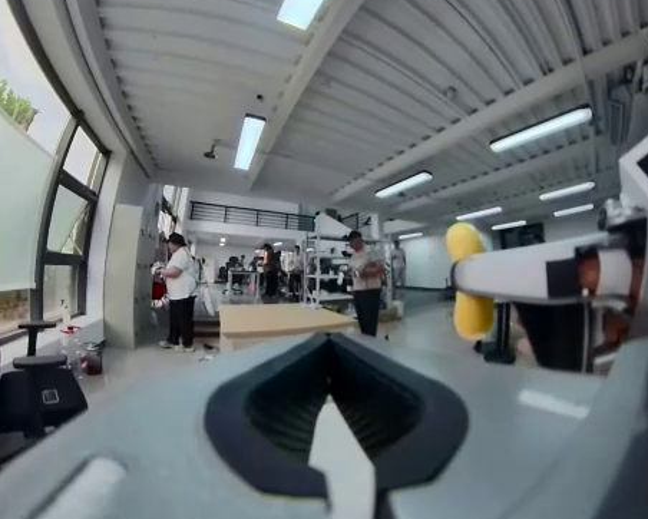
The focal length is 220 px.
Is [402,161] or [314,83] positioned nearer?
[314,83]

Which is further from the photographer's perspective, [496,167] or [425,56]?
[496,167]

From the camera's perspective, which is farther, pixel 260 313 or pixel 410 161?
pixel 410 161

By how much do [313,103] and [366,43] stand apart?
2.613 feet

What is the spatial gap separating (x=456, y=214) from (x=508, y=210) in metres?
1.149

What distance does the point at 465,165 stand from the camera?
2832 millimetres

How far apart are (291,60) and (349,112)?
816mm

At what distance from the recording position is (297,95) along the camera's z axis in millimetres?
1453

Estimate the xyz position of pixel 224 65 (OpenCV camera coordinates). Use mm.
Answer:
(-806, -1529, 1217)

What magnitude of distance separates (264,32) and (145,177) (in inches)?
120.44

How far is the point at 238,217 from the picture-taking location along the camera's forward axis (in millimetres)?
4535

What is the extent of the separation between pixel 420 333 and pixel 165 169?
16.455 ft

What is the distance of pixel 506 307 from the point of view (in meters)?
2.205

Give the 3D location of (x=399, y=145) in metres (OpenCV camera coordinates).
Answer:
(0.981, -1.444, 2.456)

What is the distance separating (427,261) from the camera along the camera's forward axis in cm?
502.8

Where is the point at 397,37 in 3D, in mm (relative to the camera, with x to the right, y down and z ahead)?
(534, -1520, 1000)

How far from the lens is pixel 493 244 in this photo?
4.311m

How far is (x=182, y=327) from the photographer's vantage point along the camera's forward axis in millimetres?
2211

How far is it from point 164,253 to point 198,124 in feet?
7.747

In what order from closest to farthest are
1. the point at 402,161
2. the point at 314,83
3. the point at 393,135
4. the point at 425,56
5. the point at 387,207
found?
the point at 425,56
the point at 314,83
the point at 393,135
the point at 402,161
the point at 387,207

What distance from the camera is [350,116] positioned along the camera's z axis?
1.946 metres

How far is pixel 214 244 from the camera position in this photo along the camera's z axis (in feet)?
15.288

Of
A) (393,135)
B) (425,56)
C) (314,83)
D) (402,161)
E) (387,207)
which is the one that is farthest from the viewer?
(387,207)
